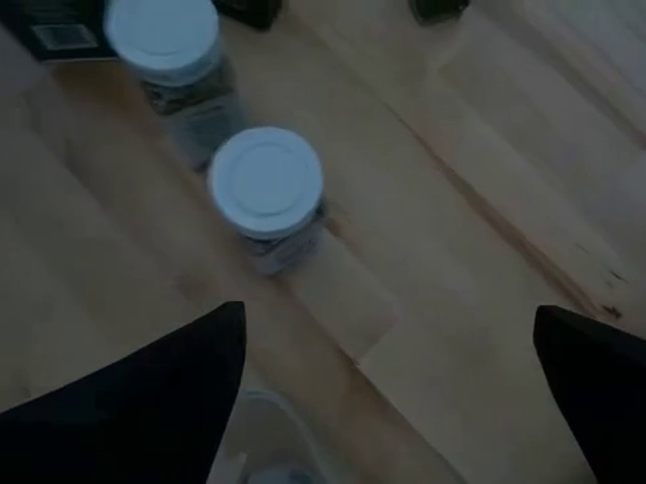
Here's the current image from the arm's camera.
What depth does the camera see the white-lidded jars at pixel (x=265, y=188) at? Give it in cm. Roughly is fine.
approximately 18 centimeters
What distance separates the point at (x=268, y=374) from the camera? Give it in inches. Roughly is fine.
approximately 10 inches
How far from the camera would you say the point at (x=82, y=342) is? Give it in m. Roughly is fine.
approximately 0.26 meters
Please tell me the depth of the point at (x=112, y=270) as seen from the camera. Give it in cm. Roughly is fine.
approximately 27 centimeters
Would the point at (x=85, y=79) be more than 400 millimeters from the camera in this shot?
no
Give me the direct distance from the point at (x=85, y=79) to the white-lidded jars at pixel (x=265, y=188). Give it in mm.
approximately 196 millimeters
